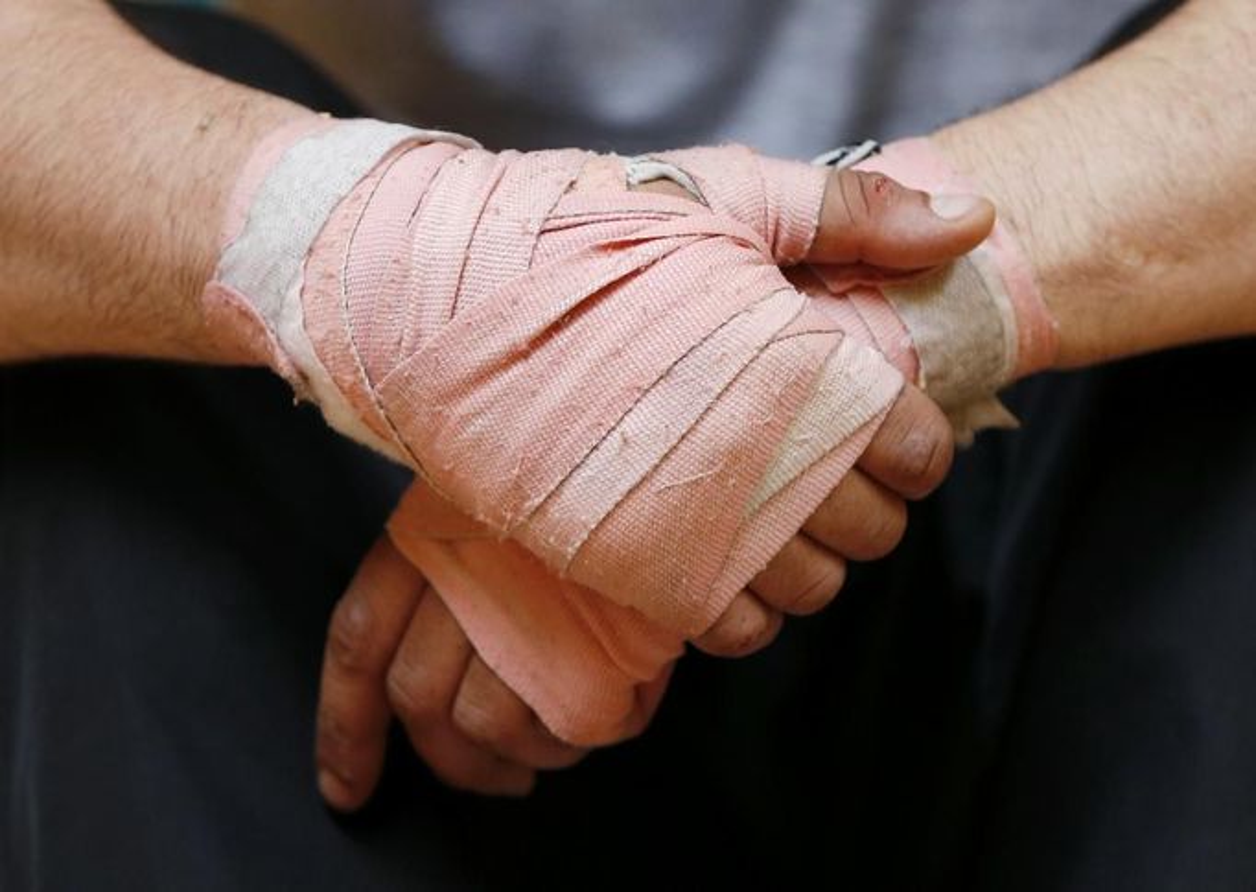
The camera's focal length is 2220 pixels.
Measured from the camera, the pink hand wrap at (555,382) is 60.6 cm away.
